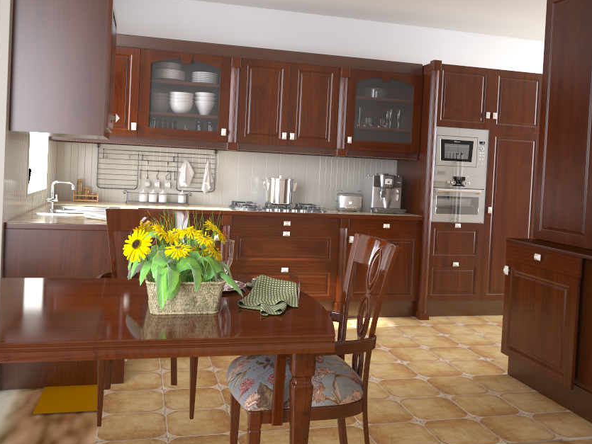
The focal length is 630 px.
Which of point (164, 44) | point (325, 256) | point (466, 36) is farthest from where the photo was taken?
point (466, 36)

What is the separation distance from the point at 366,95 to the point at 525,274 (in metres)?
2.05

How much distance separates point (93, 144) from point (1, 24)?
6.53 feet

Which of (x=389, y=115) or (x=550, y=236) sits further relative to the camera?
(x=389, y=115)

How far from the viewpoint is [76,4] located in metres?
3.06

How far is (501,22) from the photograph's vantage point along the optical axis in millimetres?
5096

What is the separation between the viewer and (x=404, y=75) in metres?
4.93

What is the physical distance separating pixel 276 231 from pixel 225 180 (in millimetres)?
744

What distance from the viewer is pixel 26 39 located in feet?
9.93

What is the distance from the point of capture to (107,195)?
194 inches

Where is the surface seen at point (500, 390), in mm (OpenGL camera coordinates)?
(1102, -905, -3397)

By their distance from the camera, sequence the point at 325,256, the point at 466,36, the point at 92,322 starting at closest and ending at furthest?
the point at 92,322, the point at 325,256, the point at 466,36

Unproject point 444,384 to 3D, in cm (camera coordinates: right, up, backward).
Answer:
(81, -89, -346)

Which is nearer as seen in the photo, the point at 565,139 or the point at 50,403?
the point at 50,403

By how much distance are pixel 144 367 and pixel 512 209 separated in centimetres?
320

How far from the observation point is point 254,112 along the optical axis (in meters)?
4.67

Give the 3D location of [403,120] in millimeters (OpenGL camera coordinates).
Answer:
(858, 818, -4962)

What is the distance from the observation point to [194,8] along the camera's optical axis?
195 inches

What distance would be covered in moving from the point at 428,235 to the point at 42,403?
9.88 feet

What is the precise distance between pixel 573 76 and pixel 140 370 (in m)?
2.83

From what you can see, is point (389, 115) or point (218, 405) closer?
point (218, 405)

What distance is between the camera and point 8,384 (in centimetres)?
314

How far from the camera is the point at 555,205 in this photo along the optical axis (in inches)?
135
